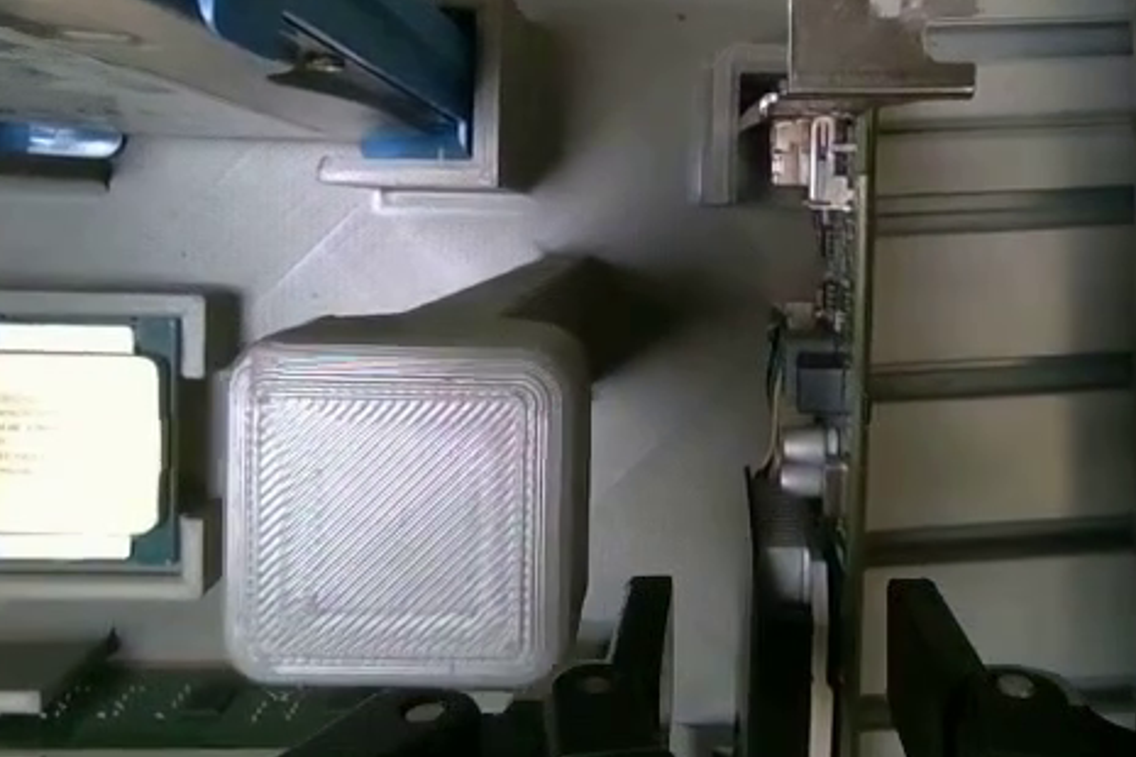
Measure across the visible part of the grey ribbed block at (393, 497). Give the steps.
Physical span ≈ 2.9 cm
Opposite edges: (226, 494), (587, 502)
Span in pixels = √((587 − 226)² + (502 − 494)²) = 361 px
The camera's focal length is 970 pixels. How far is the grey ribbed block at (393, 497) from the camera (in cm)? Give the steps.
Depth = focal length × physical span ÷ span in pixels = 970 × 2.9 ÷ 361 = 7.8 cm
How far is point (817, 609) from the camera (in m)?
0.146
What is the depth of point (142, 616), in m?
0.213
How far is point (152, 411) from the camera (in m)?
0.198
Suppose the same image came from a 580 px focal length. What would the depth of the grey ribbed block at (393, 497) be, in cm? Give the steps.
Depth = focal length × physical span ÷ span in pixels = 580 × 2.9 ÷ 361 = 4.7 cm
